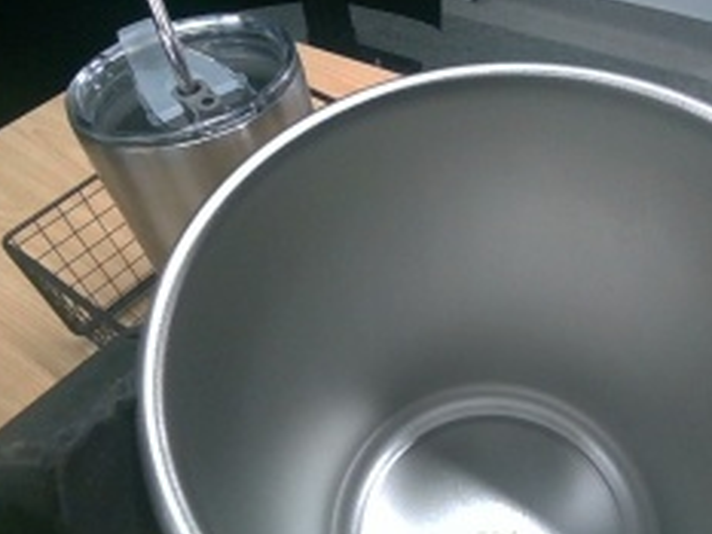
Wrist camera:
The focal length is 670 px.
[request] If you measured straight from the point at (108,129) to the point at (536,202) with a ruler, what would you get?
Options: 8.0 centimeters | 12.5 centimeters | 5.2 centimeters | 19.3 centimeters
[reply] 19.3 centimeters
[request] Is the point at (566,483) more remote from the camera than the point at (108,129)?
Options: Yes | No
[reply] No
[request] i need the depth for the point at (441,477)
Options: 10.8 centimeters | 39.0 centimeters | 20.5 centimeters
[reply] 10.8 centimeters
